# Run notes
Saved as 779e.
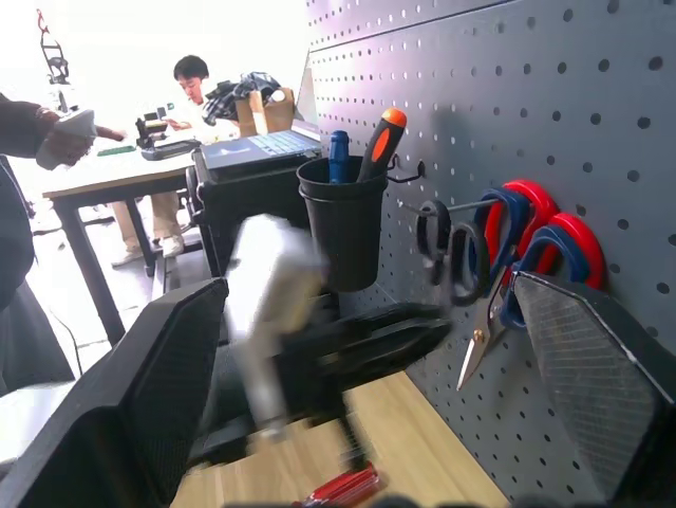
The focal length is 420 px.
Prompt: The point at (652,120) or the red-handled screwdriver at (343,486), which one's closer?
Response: point at (652,120)

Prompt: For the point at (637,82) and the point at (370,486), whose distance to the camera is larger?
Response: point at (370,486)

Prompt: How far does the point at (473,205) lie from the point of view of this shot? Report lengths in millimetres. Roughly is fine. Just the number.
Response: 288

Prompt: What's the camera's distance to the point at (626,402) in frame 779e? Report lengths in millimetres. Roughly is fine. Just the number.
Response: 67

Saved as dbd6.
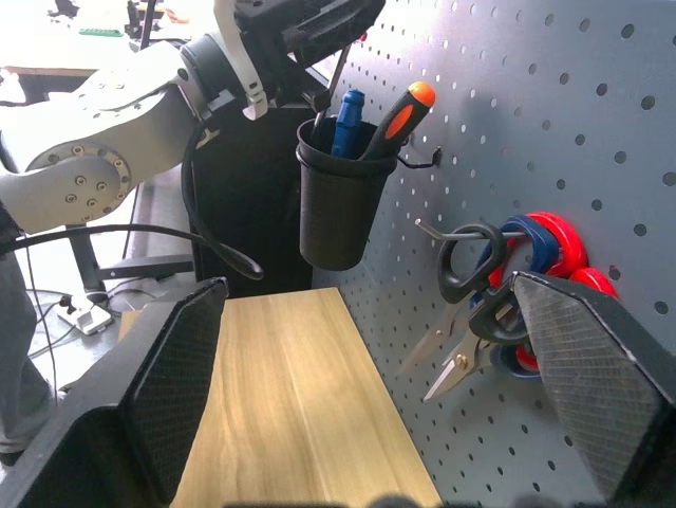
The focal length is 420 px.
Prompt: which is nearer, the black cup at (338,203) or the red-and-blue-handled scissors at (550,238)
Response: red-and-blue-handled scissors

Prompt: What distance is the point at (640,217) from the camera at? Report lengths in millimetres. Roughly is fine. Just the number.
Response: 179

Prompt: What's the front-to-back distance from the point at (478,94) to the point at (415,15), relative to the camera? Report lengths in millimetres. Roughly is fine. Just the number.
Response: 69

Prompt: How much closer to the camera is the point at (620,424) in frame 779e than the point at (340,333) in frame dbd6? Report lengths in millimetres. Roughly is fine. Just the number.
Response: 466

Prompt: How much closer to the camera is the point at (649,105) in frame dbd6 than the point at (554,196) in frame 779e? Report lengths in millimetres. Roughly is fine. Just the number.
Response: 58

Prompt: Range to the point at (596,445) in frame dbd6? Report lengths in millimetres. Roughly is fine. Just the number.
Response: 75

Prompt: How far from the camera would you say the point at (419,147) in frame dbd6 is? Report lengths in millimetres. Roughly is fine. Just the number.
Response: 352

